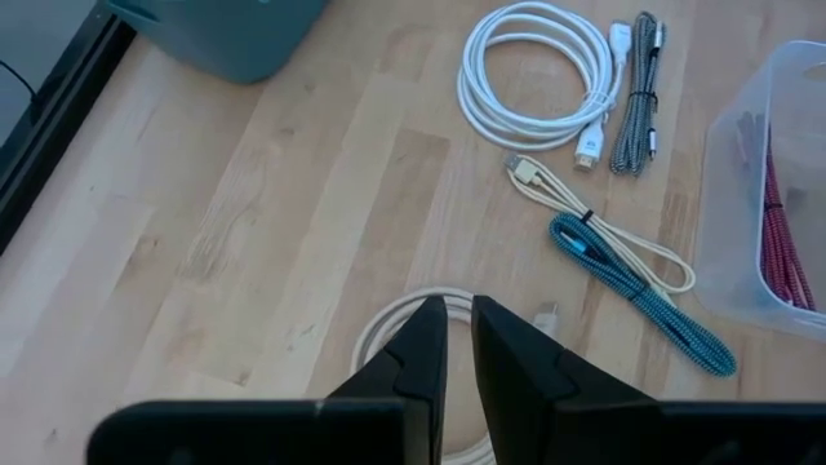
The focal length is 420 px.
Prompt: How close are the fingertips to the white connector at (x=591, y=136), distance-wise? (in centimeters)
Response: Close to 30.4 cm.

